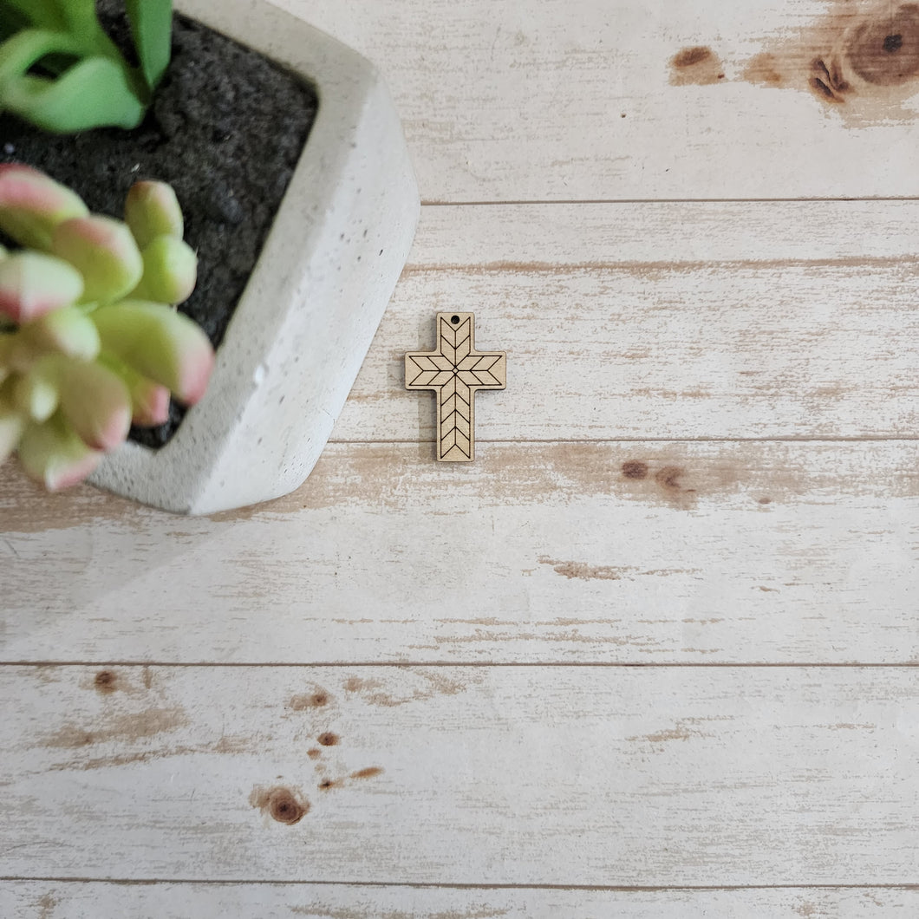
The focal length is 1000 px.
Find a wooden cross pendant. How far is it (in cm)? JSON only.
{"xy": [455, 382], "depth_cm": 27.5}
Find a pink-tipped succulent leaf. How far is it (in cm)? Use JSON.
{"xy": [158, 346], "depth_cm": 16.7}
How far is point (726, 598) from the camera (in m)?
0.28
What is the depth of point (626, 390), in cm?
27.9
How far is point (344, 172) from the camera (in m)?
0.19
